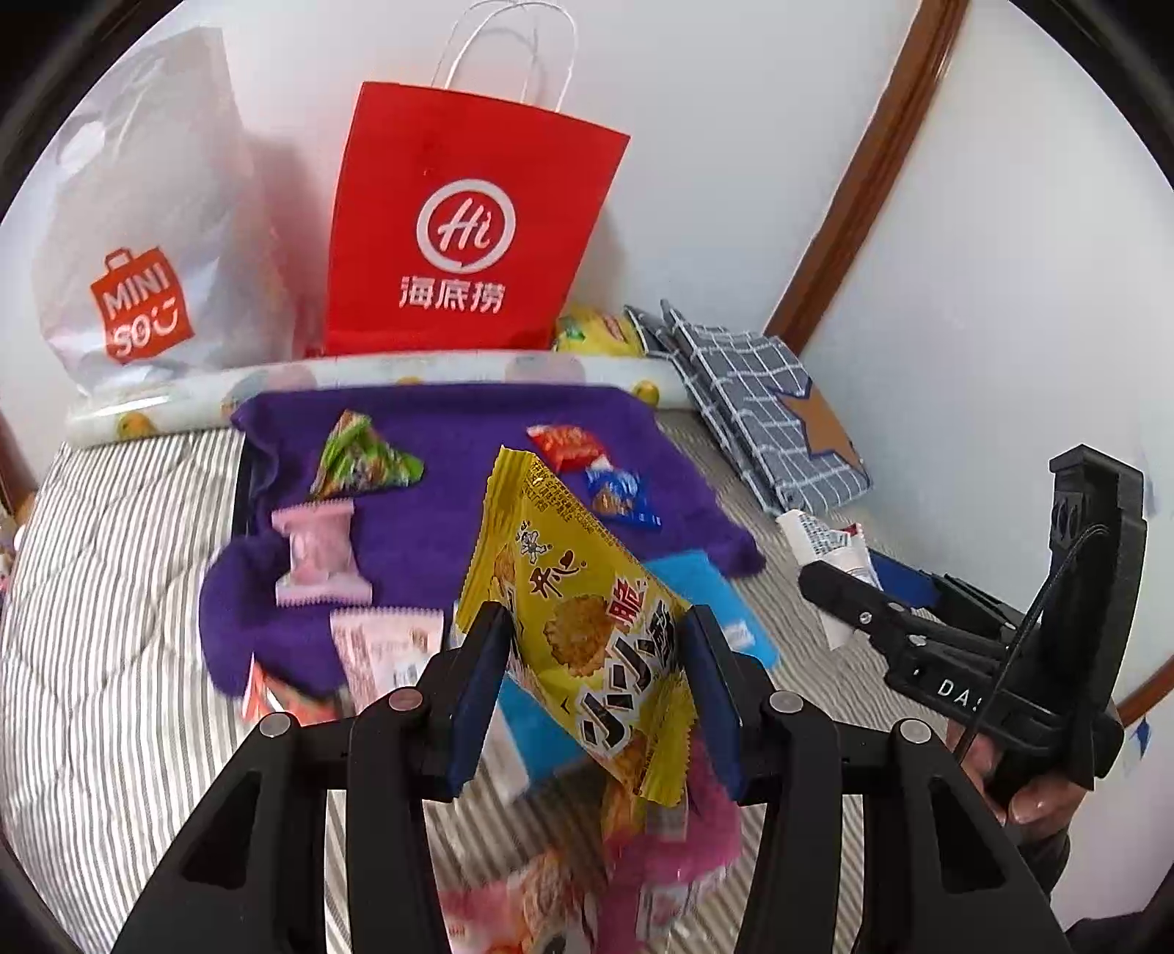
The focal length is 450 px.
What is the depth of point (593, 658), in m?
0.108
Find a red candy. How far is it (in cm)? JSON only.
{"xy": [572, 448], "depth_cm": 35.3}
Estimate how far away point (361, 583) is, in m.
0.215
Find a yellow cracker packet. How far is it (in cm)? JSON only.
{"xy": [593, 654], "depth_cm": 10.8}
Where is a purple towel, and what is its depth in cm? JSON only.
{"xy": [413, 538], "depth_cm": 26.7}
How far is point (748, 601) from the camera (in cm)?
33.1
